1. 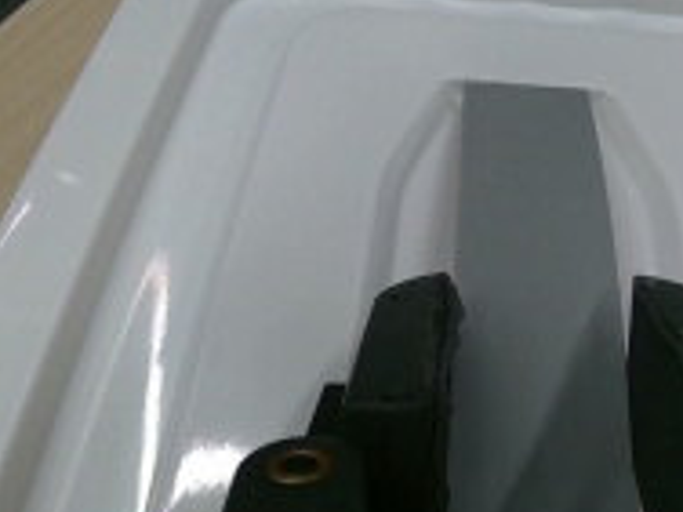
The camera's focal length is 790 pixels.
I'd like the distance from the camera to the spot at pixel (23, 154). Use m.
0.350 meters
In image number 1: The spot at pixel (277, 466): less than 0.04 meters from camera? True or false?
false
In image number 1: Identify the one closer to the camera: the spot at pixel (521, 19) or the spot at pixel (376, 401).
the spot at pixel (376, 401)
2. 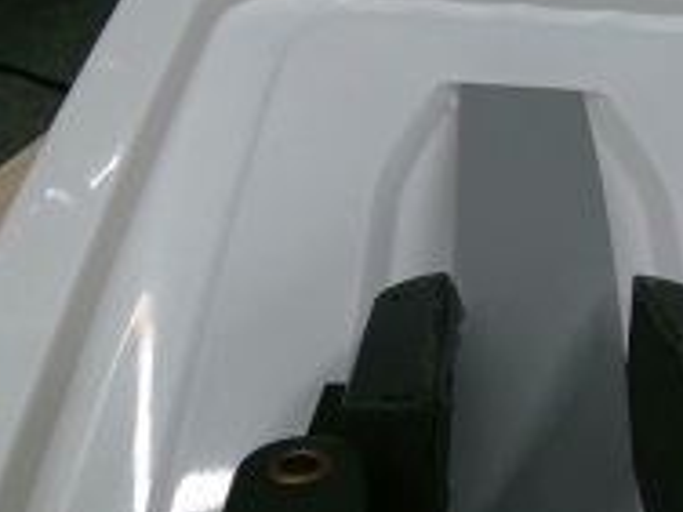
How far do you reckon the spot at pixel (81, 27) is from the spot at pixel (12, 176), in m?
1.130 meters
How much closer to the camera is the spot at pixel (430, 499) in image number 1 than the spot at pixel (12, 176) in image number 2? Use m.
0.321 meters
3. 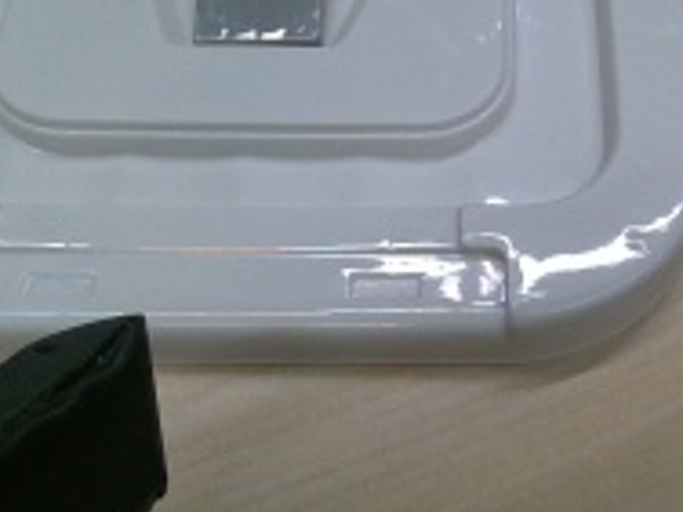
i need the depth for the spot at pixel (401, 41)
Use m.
0.156 meters
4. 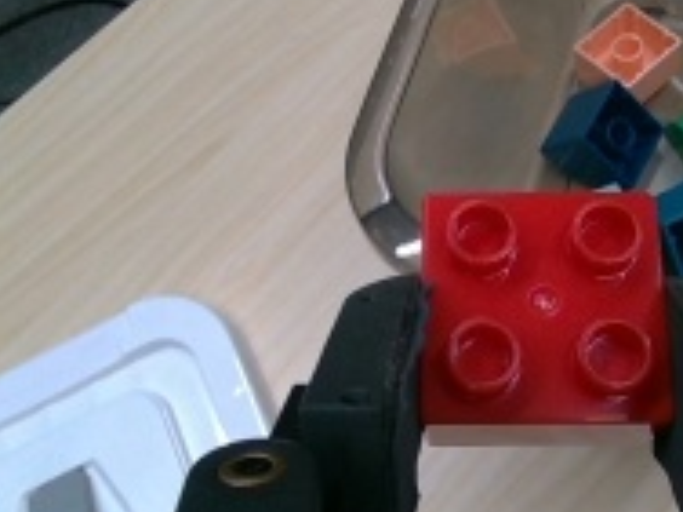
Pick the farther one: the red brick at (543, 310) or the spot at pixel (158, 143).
the spot at pixel (158, 143)
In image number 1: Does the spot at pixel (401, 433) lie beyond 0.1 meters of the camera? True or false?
false
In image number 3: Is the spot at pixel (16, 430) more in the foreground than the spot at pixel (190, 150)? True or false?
true
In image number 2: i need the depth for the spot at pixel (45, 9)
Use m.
1.469 meters
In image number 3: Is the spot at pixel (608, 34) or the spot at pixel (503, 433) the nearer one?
the spot at pixel (503, 433)
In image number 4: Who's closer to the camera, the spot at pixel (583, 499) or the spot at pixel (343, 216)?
the spot at pixel (583, 499)
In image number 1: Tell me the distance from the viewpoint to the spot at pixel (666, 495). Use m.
0.079 meters
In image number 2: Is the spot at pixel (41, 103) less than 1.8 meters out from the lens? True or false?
true
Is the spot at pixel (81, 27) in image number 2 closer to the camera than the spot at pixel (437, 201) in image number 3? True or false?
false
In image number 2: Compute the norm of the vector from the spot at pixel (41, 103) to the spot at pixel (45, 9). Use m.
0.227 meters
